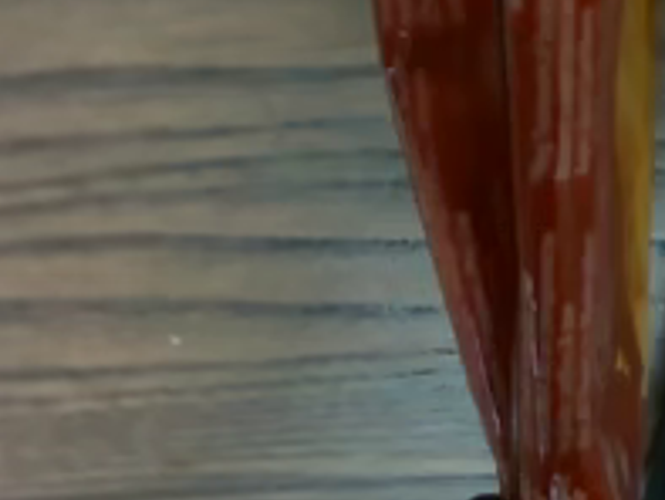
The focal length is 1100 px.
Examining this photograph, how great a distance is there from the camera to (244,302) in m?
0.141

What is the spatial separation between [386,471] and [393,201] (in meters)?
0.043

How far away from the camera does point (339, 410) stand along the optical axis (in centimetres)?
14.8

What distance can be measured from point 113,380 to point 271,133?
4.5cm

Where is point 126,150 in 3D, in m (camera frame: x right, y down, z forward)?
(-0.023, -0.012, 0.133)

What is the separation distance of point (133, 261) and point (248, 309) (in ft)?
0.048

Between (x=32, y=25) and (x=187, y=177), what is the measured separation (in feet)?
0.076

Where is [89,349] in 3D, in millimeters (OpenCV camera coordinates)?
(-30, 12, 151)

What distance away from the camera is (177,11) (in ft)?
0.399

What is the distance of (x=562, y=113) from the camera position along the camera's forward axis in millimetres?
73

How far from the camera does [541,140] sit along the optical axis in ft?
0.243

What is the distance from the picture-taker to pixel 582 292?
0.250 ft

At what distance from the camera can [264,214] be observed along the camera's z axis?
13.4 cm

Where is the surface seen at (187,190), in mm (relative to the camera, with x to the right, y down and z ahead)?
(-16, -7, 134)

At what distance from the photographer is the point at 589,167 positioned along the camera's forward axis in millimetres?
74

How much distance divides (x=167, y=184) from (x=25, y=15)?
24mm

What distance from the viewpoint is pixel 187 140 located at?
0.427ft
